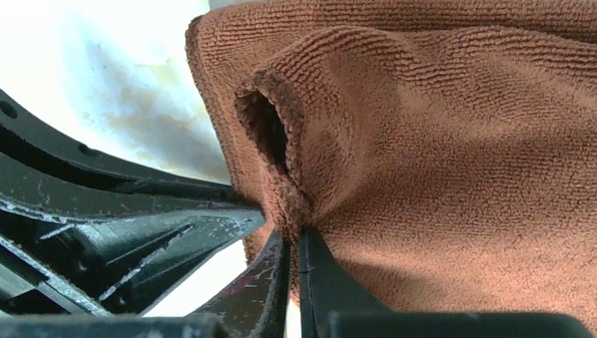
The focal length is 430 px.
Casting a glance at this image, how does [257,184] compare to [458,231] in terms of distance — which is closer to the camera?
[458,231]

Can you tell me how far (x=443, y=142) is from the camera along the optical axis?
14.5cm

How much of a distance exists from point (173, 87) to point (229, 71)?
45mm

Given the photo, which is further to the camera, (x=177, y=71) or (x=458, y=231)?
(x=177, y=71)

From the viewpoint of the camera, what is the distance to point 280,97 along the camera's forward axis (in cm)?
11.8

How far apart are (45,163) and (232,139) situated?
0.231ft

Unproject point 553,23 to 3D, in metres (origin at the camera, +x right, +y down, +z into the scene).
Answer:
(0.071, -0.040, 0.117)

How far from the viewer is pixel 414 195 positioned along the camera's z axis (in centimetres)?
15.5

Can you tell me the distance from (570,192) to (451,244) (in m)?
0.044

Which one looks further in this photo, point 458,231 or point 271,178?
point 458,231

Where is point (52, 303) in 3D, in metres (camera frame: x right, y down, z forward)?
(-0.090, 0.049, 0.160)

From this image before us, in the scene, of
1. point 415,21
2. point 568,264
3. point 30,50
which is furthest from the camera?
point 30,50

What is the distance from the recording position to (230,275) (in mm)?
277

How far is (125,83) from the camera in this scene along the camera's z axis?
20.6cm

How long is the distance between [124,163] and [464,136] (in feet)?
0.451

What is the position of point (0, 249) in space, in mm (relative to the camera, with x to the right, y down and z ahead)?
(-94, 25, 138)

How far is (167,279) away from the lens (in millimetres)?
199

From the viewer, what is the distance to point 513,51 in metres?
0.119

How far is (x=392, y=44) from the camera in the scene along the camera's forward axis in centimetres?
12.8

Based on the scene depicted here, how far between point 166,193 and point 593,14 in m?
0.165

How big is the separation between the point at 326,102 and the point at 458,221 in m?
0.070

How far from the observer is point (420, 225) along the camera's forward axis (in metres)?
0.160

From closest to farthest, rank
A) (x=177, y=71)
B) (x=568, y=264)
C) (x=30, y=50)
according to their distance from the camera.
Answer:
1. (x=568, y=264)
2. (x=177, y=71)
3. (x=30, y=50)
